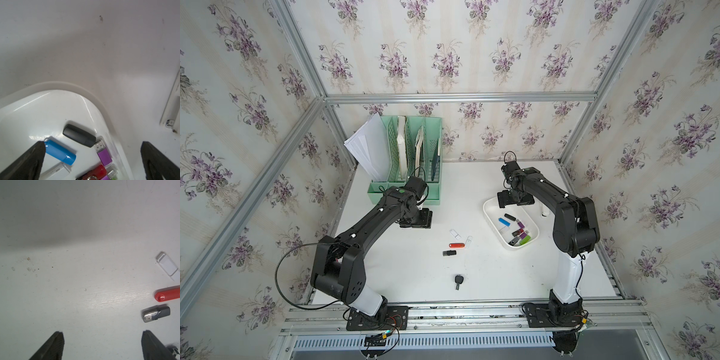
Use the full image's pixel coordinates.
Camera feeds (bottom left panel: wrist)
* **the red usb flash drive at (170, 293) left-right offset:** right 12.3cm
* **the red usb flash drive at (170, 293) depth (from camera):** 21.3cm
